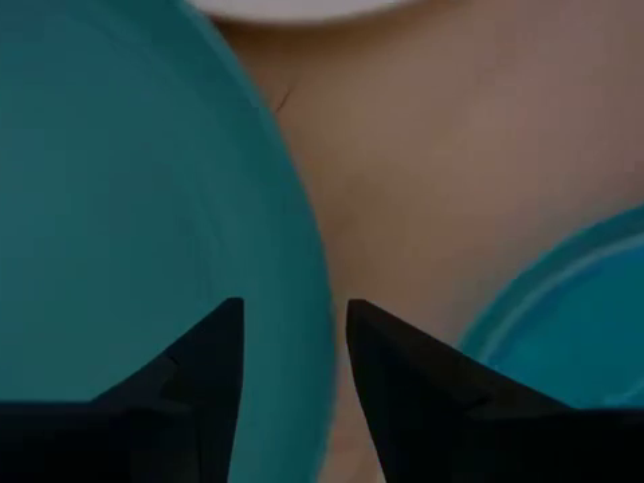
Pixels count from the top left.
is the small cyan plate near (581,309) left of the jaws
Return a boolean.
false
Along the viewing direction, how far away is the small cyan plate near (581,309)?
5.1in
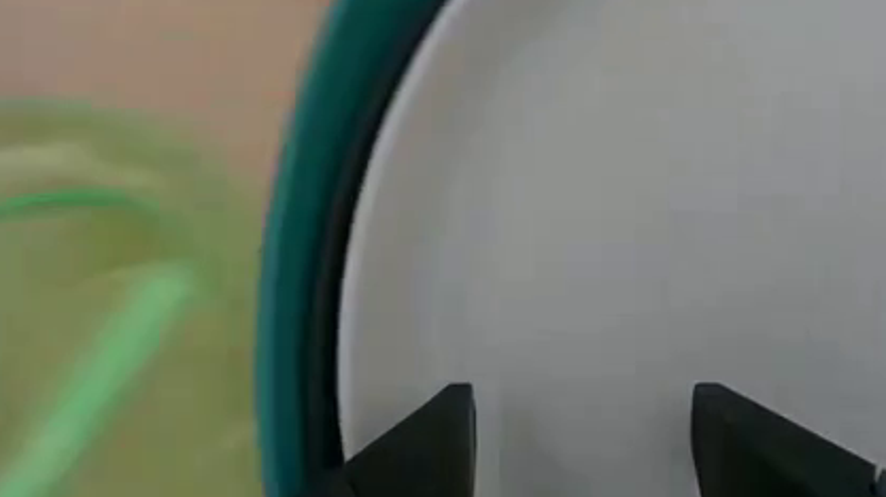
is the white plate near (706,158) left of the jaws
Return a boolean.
false
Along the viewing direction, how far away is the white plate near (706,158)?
4.9in
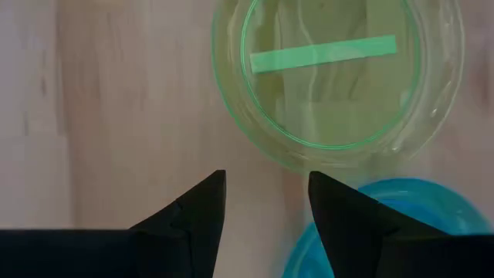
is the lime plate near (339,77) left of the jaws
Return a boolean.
false
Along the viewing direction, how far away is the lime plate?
6.3in
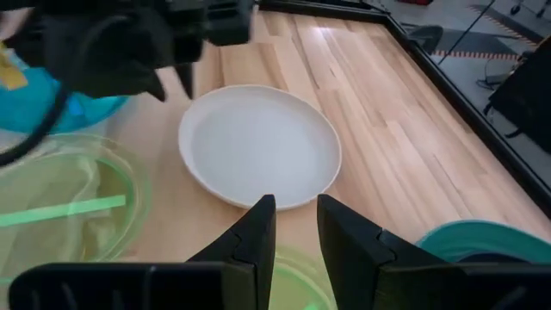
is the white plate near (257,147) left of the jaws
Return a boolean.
true
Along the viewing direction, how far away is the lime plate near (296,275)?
9.7in
